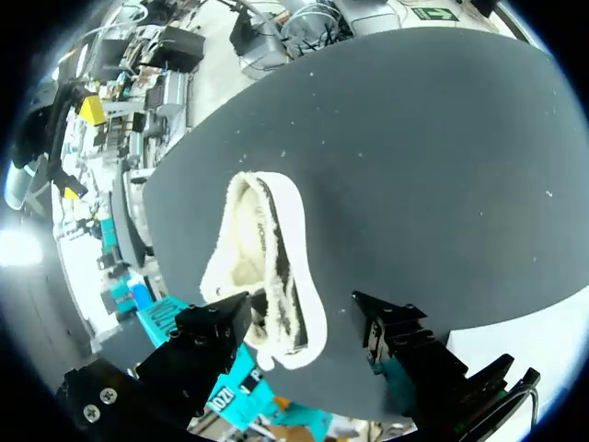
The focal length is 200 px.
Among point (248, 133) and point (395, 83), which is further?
point (248, 133)

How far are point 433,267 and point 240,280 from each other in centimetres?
20.3

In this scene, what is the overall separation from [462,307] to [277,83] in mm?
339

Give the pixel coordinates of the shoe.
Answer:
(266, 267)

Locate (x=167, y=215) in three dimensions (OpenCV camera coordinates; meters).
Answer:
(-0.347, -0.032, 0.409)

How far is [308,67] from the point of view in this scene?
0.168 meters

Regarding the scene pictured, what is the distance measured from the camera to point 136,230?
88.0cm

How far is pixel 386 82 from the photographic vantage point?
0.137m

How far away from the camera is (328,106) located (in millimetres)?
172

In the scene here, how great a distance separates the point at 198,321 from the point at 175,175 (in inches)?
15.66

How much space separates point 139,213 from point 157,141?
1.260 meters

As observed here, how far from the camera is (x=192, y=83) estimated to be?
1345 mm

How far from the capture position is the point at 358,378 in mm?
238

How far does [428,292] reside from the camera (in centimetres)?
16.5

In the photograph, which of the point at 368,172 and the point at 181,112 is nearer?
the point at 368,172

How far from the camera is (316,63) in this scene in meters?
0.163

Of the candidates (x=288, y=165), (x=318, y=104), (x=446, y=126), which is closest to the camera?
(x=446, y=126)

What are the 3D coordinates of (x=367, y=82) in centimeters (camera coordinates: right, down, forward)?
(6.4, -14.5, 14.6)
